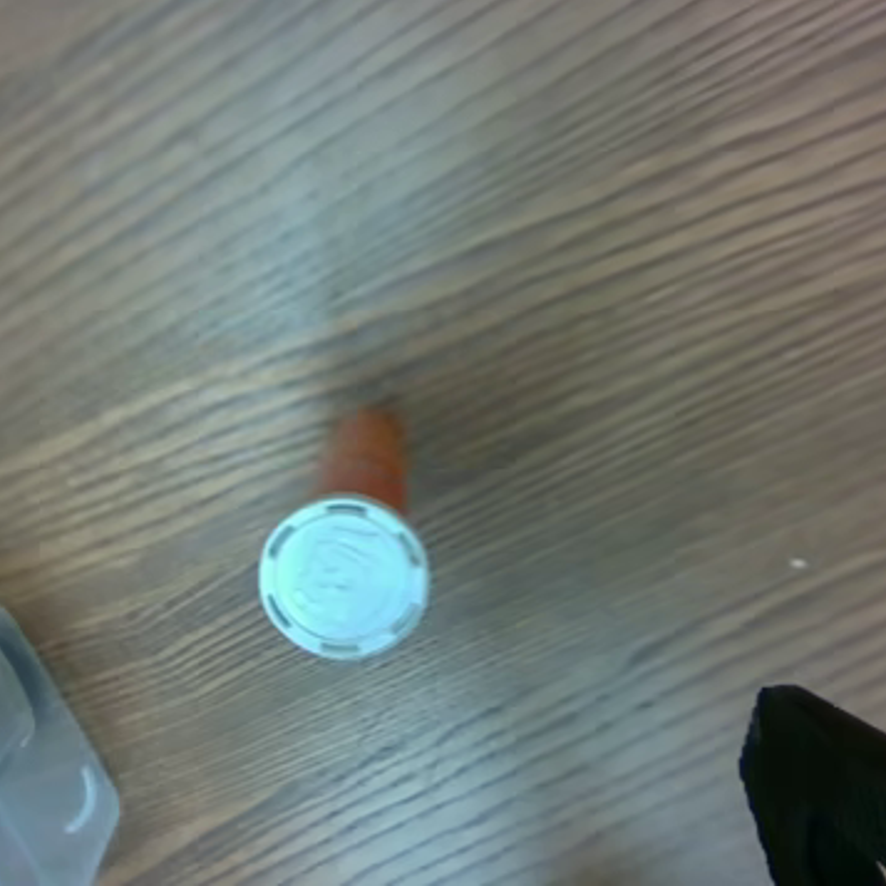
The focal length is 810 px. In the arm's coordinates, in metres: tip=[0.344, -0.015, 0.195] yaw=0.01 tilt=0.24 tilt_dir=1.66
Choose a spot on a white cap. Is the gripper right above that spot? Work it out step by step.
White cap: at (343, 564)
Going straight down, the gripper lands at: (358, 545)
Gap right in the image ≈ -0.003 m
Gap up in the image ≈ -0.005 m
Image right, in the arm's axes = (cos(yaw), sin(yaw)) = (cos(0.01), sin(0.01)) = (1.000, 0.010)
Image up, in the arm's axes = (-sin(yaw), cos(yaw)) = (-0.010, 1.000)
Move = gap right × image right + gap up × image up = -0.003 × (1.000, 0.010) + (-0.005) × (-0.010, 1.000) = (-0.003, -0.005) m
Goal = tip + move = (0.344, -0.015) + (-0.003, -0.005) = (0.341, -0.020) m
Distance to move = √((-0.003)² + (-0.005)²) = 0.006 m
Lined up (within 0.02 m)? 0.006 < 0.02, so yes
